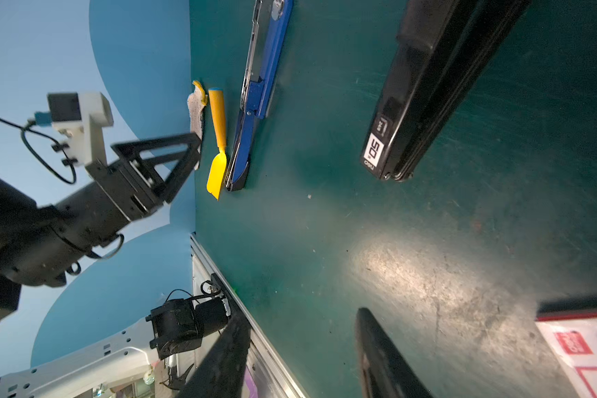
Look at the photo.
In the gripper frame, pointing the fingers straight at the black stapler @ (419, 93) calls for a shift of 7.3 centimeters to the right and 7.4 centimeters up.
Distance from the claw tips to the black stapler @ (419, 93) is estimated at 13.2 centimeters.
